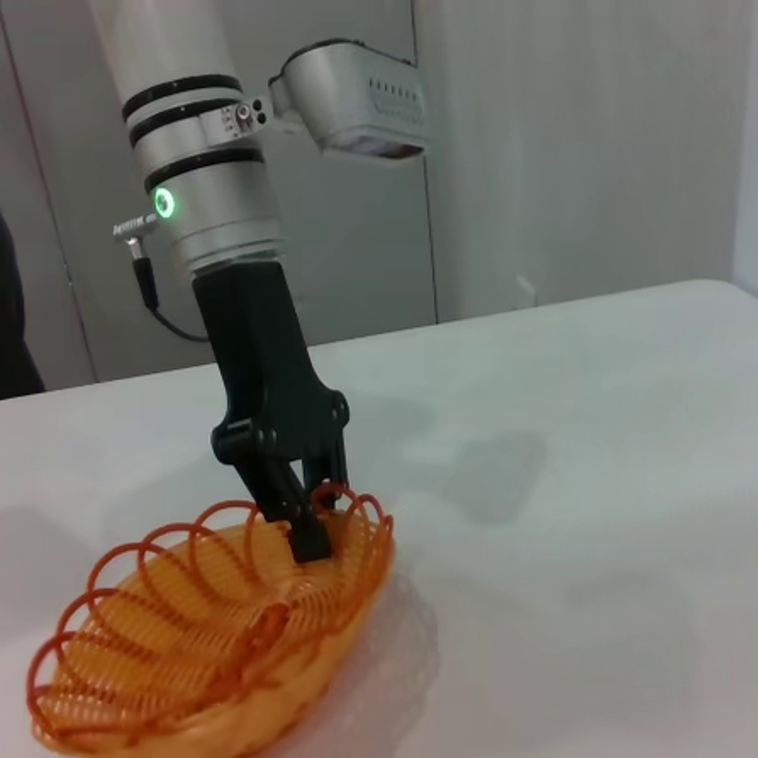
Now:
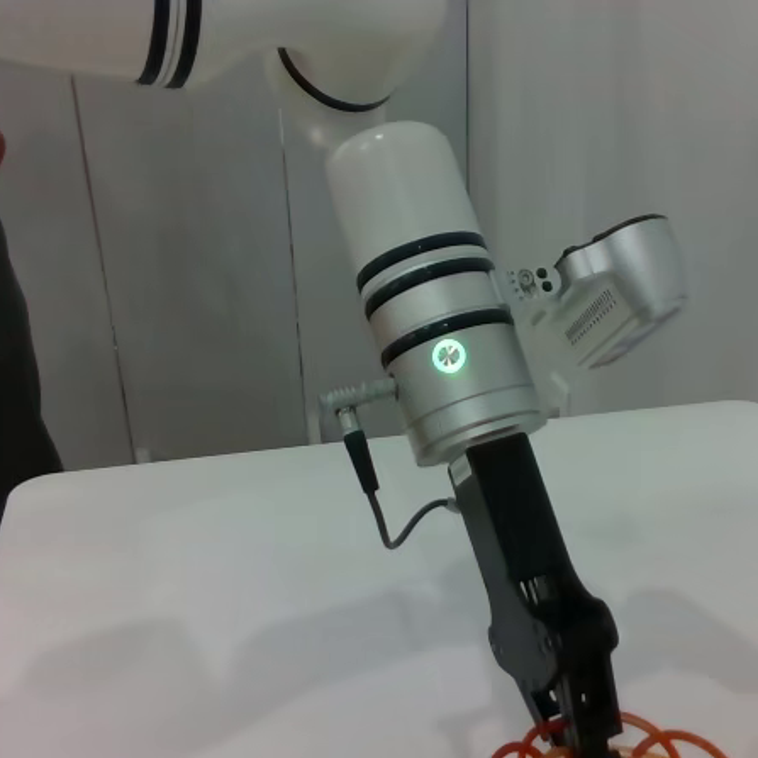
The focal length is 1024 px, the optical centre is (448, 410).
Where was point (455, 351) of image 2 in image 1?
moved
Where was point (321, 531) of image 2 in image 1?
hidden
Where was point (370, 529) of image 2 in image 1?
hidden
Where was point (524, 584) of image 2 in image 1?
moved
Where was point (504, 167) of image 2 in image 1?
[454, 64]
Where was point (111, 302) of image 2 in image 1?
[60, 234]
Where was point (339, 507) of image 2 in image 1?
hidden
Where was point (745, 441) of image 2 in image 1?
[709, 321]
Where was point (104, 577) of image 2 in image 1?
[64, 497]
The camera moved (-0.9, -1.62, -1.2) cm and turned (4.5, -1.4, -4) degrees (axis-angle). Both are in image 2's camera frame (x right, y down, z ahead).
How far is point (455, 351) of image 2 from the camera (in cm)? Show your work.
Same point in image 1: it moved, so can't triangulate
Depth by eye ≈ 38.4 cm
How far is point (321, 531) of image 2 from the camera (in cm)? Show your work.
Same point in image 1: hidden, so can't triangulate
Depth by eye ≈ 67.3 cm
